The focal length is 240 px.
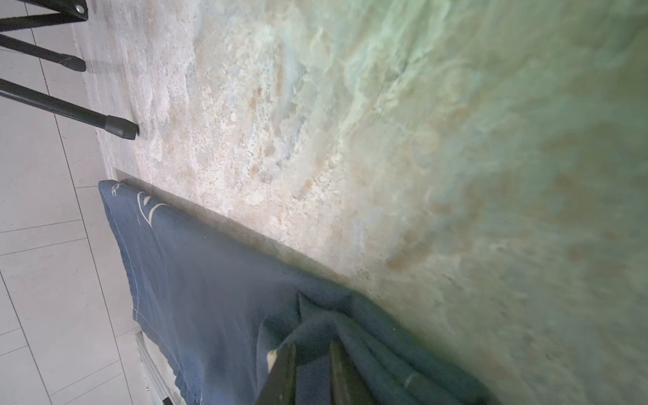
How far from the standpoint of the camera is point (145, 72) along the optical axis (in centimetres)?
21.5

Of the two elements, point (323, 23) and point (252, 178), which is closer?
point (323, 23)

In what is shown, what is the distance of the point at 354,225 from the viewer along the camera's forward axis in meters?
0.098

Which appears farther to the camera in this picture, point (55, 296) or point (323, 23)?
point (55, 296)

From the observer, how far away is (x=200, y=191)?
7.28 inches

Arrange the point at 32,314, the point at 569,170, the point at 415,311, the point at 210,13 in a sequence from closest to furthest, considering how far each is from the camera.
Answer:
the point at 569,170, the point at 415,311, the point at 210,13, the point at 32,314

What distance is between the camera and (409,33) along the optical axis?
0.074 meters

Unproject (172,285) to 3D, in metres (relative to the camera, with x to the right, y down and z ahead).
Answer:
(-0.166, 0.085, 0.251)

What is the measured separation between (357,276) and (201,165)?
141mm

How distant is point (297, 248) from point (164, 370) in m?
0.507

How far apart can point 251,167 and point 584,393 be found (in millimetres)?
146

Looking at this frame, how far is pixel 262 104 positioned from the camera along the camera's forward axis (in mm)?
121

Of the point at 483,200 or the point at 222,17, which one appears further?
the point at 222,17

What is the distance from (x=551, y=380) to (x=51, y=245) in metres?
0.716

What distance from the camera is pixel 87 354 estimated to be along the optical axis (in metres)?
0.503

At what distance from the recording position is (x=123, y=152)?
1.052 feet

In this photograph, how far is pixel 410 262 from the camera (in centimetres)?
8.6

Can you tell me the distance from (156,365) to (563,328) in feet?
2.137

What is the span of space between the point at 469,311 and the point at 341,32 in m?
0.097

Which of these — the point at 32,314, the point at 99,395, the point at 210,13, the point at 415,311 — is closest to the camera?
the point at 415,311

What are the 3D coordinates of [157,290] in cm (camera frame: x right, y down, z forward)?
(-21.5, 10.6, 29.4)

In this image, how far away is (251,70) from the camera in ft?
0.400

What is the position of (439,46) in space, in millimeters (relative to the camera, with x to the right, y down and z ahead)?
(32, -40, 70)
